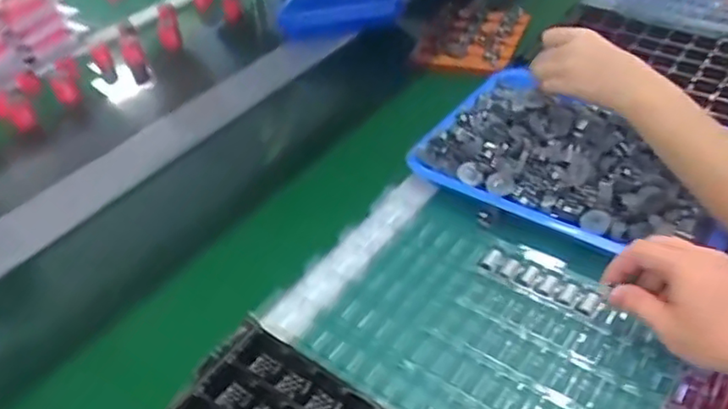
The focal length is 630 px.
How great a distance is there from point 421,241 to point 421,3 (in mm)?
637

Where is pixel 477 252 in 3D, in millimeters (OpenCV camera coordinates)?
(114, 49, 636)

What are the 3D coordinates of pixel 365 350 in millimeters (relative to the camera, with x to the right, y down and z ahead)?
(1, 133, 572)

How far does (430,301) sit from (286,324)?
0.452ft

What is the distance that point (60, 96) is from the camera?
1.003 m

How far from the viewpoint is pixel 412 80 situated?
4.046 feet

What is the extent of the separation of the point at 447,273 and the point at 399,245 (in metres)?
0.062

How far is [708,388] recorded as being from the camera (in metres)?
0.508

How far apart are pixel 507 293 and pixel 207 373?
0.279m

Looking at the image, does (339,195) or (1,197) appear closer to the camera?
(1,197)

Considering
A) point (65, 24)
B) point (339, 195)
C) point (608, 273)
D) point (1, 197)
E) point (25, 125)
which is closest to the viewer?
point (608, 273)

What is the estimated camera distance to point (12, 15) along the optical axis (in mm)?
1042

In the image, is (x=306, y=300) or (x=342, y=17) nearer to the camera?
(x=306, y=300)

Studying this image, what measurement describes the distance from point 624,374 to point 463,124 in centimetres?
33.9

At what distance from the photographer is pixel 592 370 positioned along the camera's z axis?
20.78 inches

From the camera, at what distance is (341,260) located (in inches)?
25.14

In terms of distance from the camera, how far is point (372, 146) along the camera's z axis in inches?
58.66

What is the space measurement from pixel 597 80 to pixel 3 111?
83.1 cm

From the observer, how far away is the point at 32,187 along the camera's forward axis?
4.463 ft

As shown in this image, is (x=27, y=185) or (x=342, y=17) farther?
(x=27, y=185)

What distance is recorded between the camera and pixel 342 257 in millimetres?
640

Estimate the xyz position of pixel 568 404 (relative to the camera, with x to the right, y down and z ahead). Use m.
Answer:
(0.164, 0.160, 0.505)

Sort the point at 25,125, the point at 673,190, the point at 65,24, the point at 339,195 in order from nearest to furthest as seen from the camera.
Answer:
1. the point at 673,190
2. the point at 25,125
3. the point at 65,24
4. the point at 339,195
